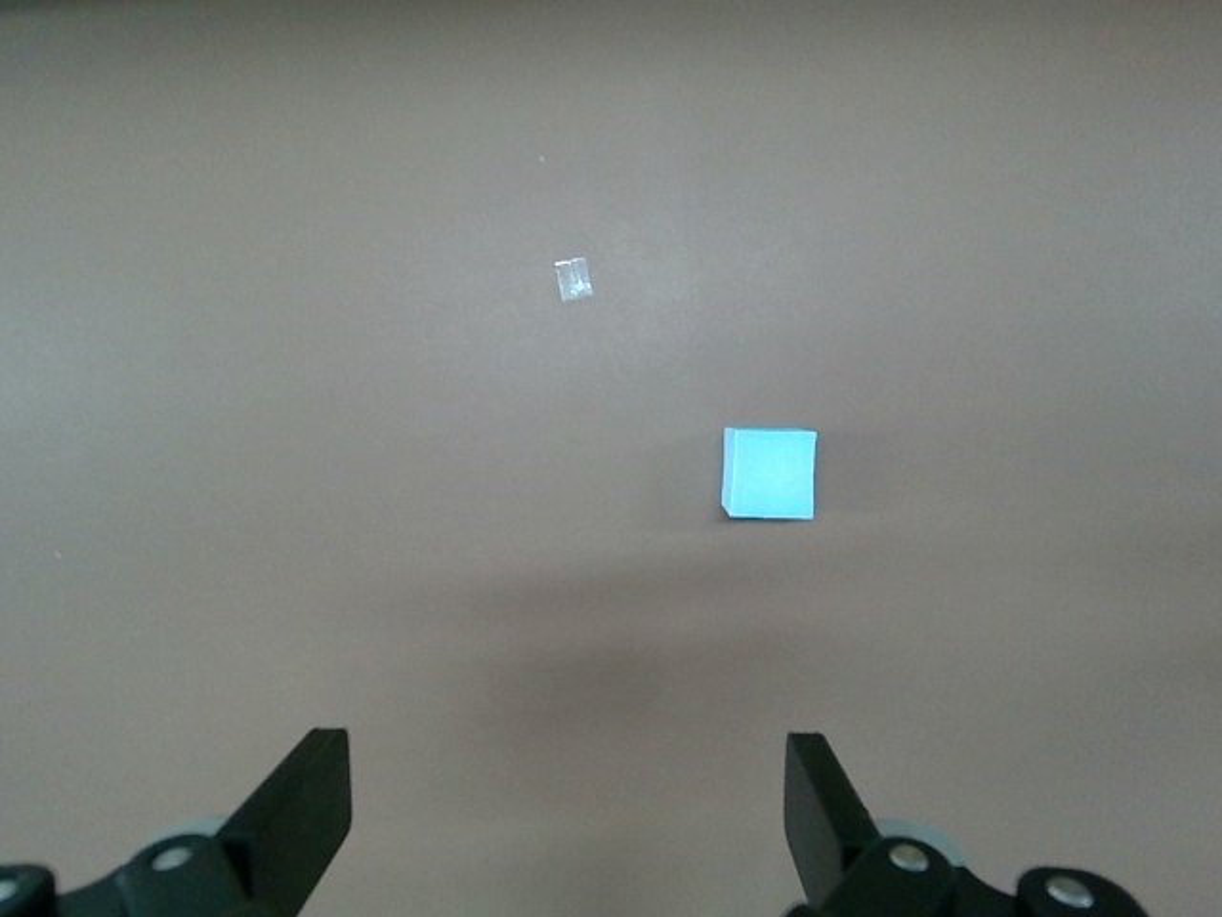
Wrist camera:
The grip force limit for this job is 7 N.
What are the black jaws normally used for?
Gripping and picking up objects.
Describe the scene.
A light blue cube rests on a plain grey-brown surface, with a small, shiny, clear-looking rectangular piece farther away to its left. Two black gripper fingers reach in from the bottom corners of the view.
I need the width of the blue block near <770, 474>. Reply in plain English.
The blue block near <770, 474> measures 2.6 inches across.
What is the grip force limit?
The grip force limit is 7 N.
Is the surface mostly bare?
Yes, mostly bare.
